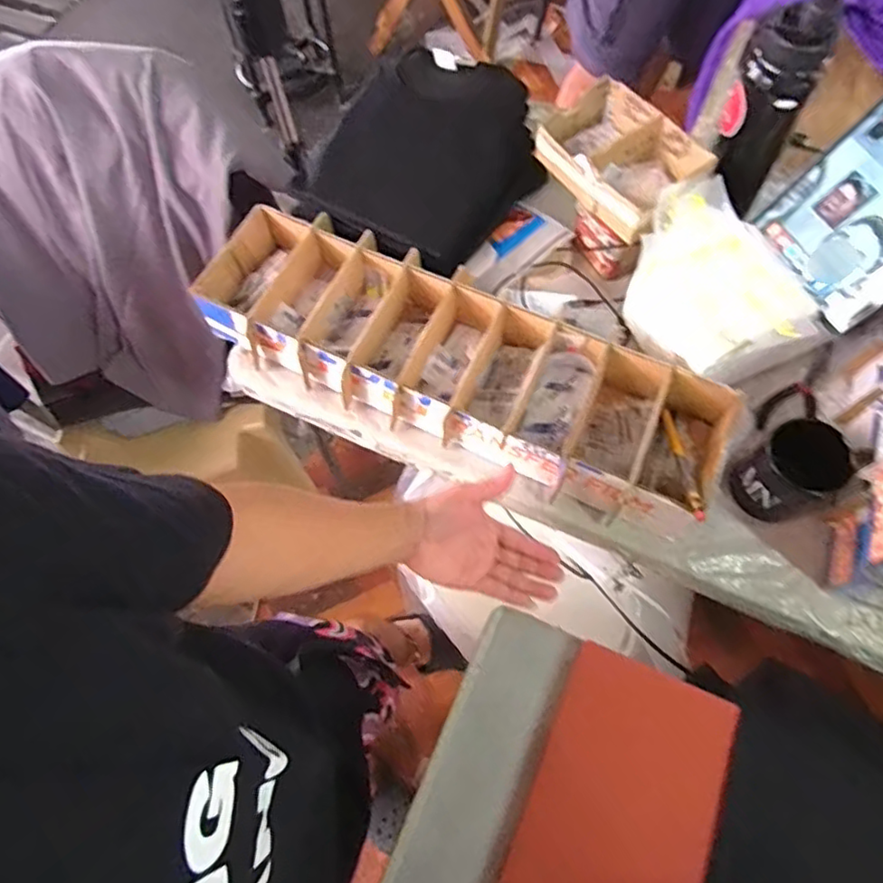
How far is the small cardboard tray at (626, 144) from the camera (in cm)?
71.5
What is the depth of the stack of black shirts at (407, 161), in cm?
80.5
